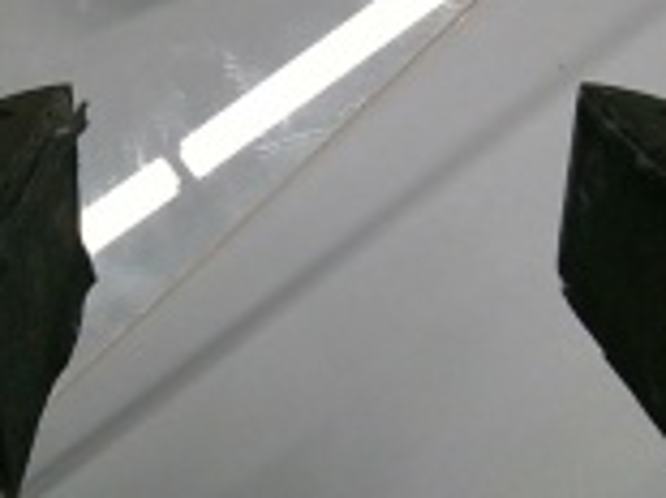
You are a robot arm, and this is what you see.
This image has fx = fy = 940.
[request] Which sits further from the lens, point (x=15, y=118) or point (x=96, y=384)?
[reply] Point (x=96, y=384)
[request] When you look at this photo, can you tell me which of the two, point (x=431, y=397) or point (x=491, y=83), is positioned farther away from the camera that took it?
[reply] Point (x=491, y=83)
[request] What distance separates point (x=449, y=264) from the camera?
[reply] 17.7 cm
